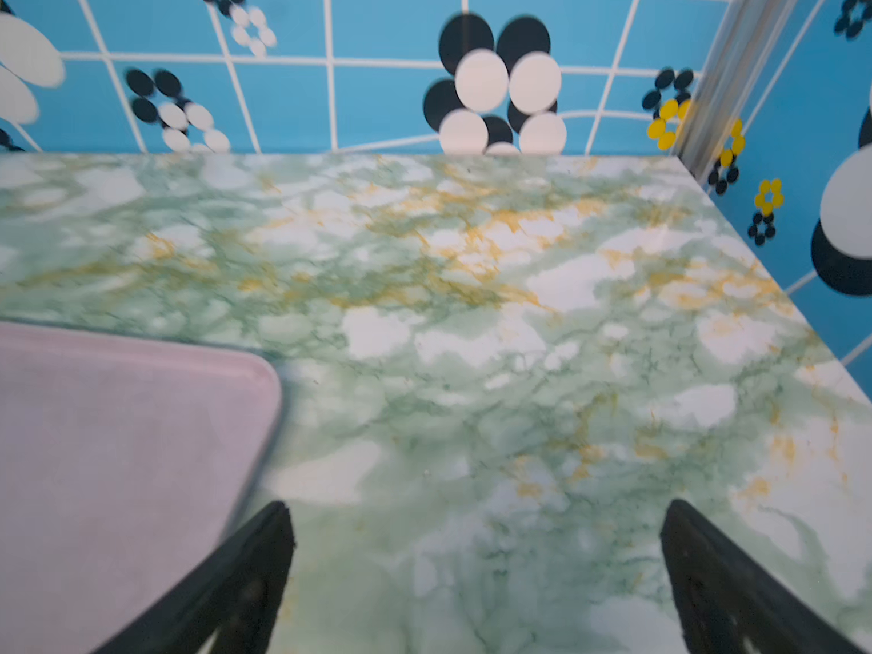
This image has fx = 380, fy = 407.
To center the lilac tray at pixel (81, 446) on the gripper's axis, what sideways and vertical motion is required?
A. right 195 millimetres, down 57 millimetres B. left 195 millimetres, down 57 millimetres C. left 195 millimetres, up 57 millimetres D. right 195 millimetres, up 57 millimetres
B
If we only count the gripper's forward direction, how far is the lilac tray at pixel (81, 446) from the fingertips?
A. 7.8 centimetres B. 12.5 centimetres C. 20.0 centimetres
A
